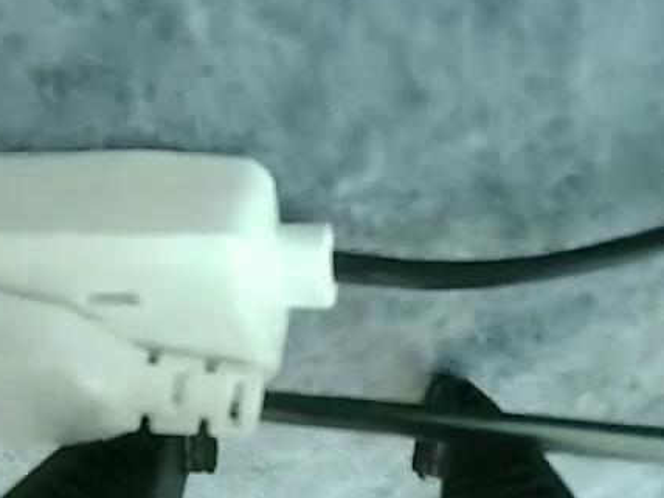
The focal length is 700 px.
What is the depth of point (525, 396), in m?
0.130
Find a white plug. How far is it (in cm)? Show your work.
Pixel: (107, 290)
Opposite edges: (96, 152), (116, 432)
Size in the image = sqrt((116 - 96)^2 + (432 - 152)^2) = 281 px
Physical size ≈ 4.3 cm
Distance from the camera = focal length * physical size / size in the image = 700 * 4.3 / 281 = 10.7 cm
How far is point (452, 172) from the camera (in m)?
0.097
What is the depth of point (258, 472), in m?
0.149
